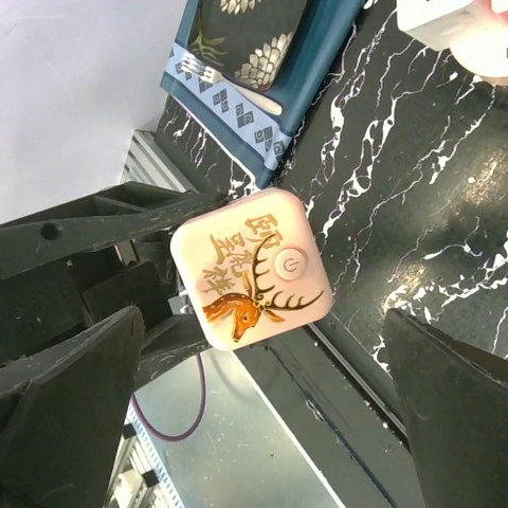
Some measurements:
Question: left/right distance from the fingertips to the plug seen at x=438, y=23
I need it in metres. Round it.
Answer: right: 0.12 metres

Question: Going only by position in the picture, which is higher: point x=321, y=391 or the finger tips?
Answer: the finger tips

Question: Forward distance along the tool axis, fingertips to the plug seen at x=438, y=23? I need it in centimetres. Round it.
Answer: ~22 centimetres

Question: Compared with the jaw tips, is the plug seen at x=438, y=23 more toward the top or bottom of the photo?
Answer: top

